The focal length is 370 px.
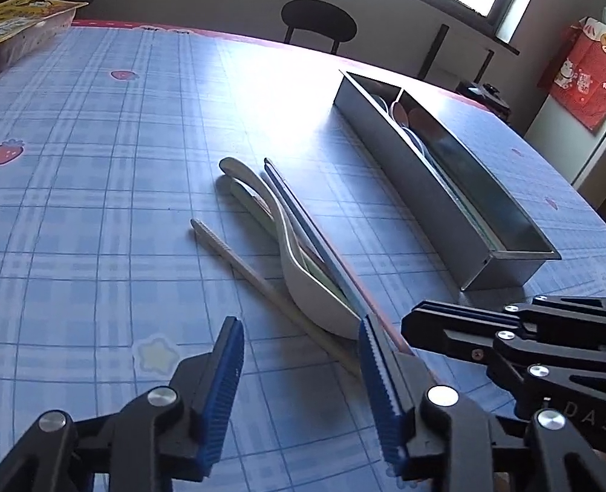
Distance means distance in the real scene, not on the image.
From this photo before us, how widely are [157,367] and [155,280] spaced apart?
4.5 cm

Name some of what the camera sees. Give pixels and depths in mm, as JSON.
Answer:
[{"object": "worktop", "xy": [60, 187], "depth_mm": 182}]

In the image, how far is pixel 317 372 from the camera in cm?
16.0

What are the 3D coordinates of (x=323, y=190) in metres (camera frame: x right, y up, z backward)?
(0.015, 0.040, -0.265)

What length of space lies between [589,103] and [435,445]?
204.2 cm

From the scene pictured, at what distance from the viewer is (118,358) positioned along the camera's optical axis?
13.2 centimetres

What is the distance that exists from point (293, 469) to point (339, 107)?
362mm

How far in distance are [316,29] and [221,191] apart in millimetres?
1046

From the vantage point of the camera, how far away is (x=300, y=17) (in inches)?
39.72

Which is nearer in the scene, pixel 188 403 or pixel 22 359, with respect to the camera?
pixel 188 403

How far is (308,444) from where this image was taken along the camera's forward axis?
0.13 metres

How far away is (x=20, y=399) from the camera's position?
10.2cm

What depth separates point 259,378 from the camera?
0.15 m

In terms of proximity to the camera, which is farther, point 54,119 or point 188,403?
point 54,119

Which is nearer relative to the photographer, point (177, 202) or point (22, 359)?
point (22, 359)

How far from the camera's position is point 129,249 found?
17.2 cm

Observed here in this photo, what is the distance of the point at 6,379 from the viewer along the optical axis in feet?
0.34

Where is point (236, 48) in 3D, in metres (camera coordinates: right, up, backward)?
(-0.092, 0.272, -0.457)
